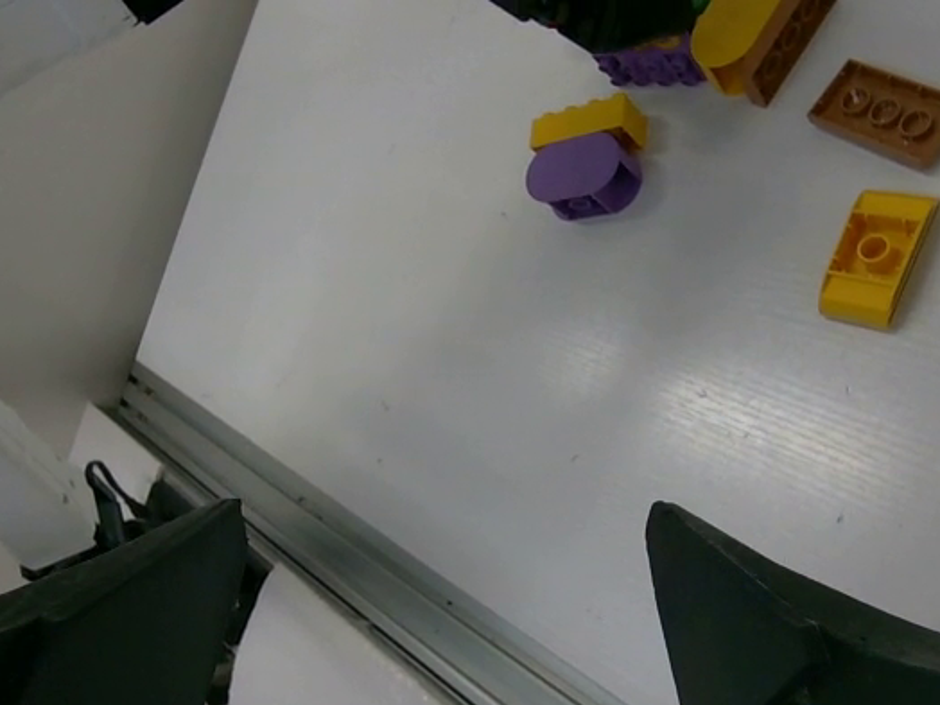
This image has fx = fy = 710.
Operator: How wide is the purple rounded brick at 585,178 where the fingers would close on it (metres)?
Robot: 0.046
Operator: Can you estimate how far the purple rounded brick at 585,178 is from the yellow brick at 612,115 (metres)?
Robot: 0.038
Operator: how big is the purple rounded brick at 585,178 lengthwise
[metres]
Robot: 0.067
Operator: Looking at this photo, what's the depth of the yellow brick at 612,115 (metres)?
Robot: 0.402
